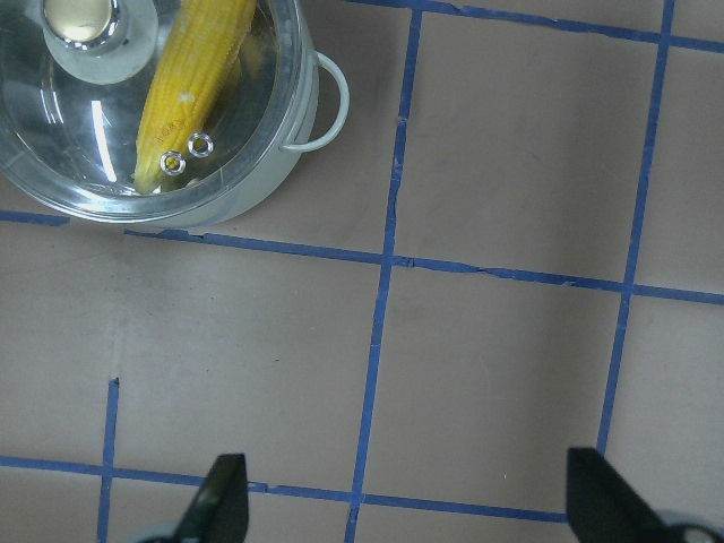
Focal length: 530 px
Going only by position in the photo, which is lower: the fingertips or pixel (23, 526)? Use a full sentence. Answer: Pixel (23, 526) is lower in the photo.
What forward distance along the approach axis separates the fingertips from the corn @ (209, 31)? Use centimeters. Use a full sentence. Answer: Ignoring sideways offset, the corn @ (209, 31) is ahead of the fingertips along the approach axis by 25.1 centimeters.
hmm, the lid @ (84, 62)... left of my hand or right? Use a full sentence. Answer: Relative to my fingers, the lid @ (84, 62) is on my left.
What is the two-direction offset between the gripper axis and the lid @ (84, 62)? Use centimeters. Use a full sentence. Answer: To center the lid @ (84, 62) on the tool axis, the gripper moves 17.8 centimeters to the left and 16.4 centimeters up.
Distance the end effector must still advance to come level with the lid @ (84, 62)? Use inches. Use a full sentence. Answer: In the pointing direction, the distance still to close between the jaws and the lid @ (84, 62) is 6.6 inches.
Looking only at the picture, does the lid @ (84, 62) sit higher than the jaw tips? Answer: Yes.
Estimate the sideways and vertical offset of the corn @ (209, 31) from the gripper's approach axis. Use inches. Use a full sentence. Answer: The in-plane displacement from the gripper axis to the corn @ (209, 31) amounts to 5.0 inches to the left and 8.2 inches up.
